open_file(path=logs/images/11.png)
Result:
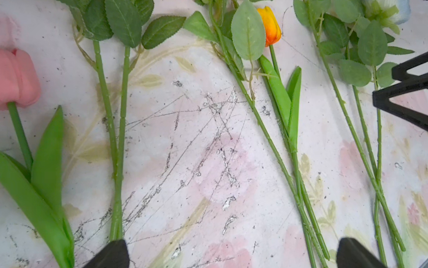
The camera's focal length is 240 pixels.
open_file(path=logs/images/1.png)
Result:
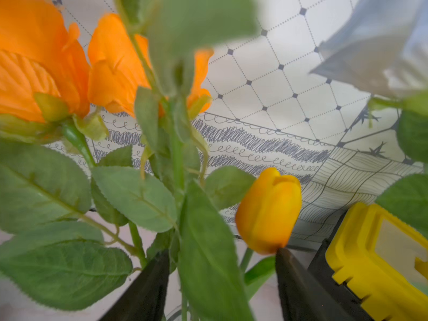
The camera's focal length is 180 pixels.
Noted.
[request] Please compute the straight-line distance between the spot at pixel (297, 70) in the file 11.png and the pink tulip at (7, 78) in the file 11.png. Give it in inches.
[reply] Approximately 11.6 in
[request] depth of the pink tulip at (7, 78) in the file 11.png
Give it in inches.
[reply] Approximately 7.1 in
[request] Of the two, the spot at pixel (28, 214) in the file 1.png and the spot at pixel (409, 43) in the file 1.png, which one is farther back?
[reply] The spot at pixel (28, 214) in the file 1.png
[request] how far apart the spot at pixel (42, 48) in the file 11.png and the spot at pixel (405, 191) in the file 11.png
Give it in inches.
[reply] Approximately 19.7 in
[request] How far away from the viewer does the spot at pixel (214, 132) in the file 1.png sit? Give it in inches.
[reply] Approximately 11.7 in
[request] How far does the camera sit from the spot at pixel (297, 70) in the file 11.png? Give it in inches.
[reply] Approximately 12.3 in
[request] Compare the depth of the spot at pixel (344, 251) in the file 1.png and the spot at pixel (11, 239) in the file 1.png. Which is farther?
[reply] The spot at pixel (344, 251) in the file 1.png
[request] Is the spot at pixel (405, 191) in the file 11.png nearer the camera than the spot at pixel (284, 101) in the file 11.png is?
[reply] No
